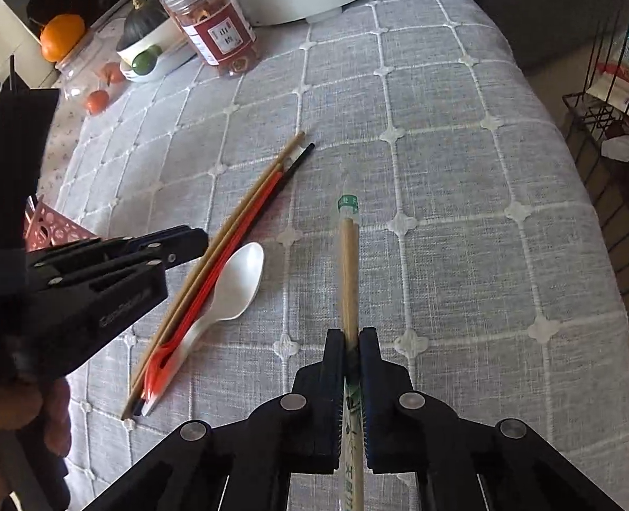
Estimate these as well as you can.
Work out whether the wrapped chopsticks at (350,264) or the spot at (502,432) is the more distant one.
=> The farther one is the wrapped chopsticks at (350,264).
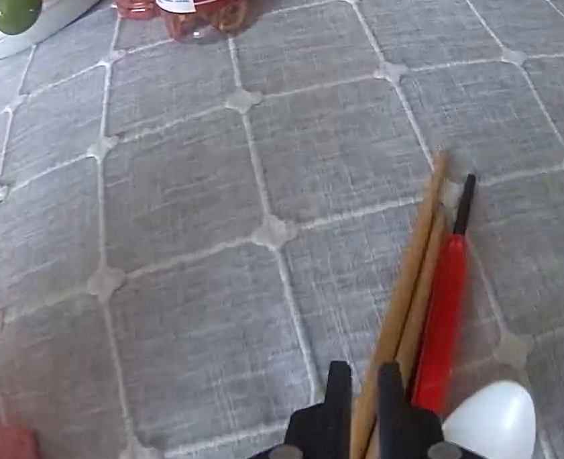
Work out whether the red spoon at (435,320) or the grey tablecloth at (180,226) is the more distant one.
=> The farther one is the grey tablecloth.
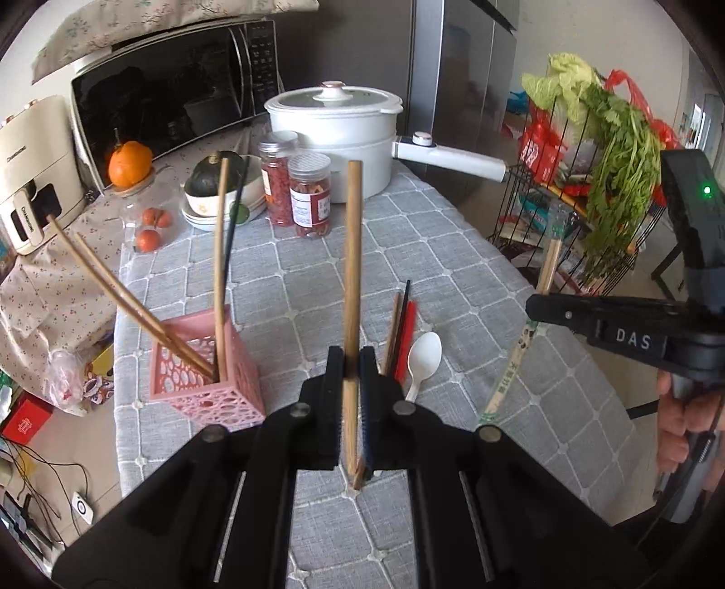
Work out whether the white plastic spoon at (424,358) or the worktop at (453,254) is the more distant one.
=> The farther one is the worktop.
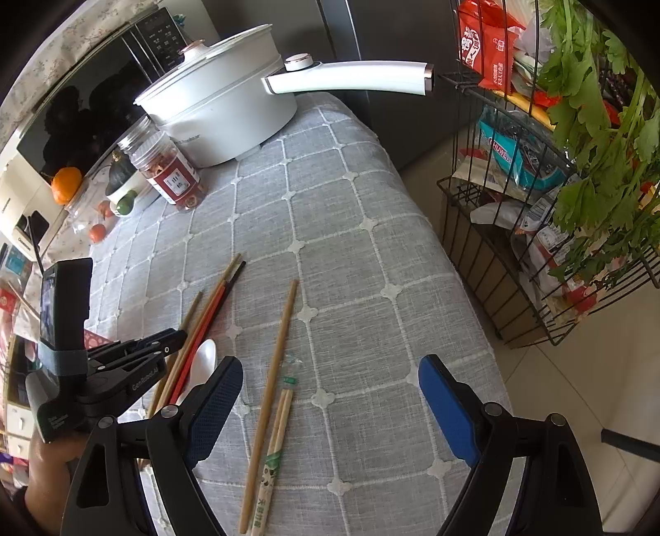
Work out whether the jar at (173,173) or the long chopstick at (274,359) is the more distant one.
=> The farther one is the jar.
